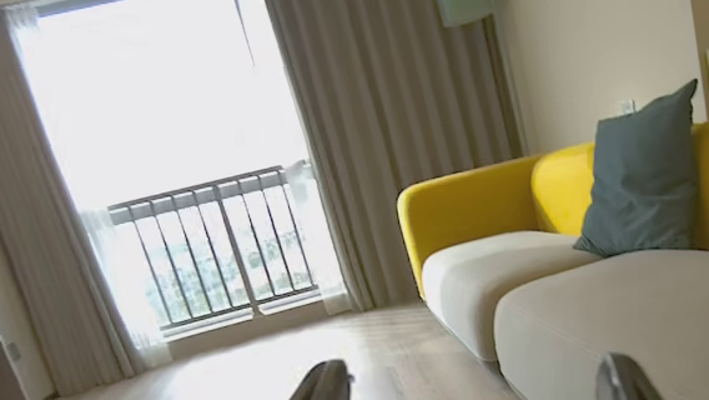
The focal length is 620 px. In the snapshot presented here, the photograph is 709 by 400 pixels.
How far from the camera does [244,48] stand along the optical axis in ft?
12.528

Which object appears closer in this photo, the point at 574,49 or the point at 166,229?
the point at 574,49

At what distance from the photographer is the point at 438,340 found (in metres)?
2.506

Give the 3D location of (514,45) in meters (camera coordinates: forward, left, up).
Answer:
(3.480, -0.896, 0.855)

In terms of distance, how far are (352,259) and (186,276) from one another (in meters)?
0.952

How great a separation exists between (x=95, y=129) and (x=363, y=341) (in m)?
1.977

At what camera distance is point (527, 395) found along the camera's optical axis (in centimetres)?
142.7

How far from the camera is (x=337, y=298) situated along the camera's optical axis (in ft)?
12.153

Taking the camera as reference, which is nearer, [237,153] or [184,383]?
[184,383]

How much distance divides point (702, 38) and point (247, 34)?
2.585m

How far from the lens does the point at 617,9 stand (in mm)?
2294

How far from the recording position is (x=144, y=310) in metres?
3.661

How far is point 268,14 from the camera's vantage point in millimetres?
3660

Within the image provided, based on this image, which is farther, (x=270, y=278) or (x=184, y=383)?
(x=270, y=278)

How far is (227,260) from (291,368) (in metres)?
1.182

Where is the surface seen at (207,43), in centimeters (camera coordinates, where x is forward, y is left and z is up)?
(381.1, 79.6, 86.1)

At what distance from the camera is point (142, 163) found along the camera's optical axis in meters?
3.775

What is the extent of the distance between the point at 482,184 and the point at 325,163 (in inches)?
43.73

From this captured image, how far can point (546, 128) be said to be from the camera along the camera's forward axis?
326.7 centimetres

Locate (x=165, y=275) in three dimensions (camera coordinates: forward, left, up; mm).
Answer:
(3758, 1057, -447)

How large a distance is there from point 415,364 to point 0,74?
262.3cm
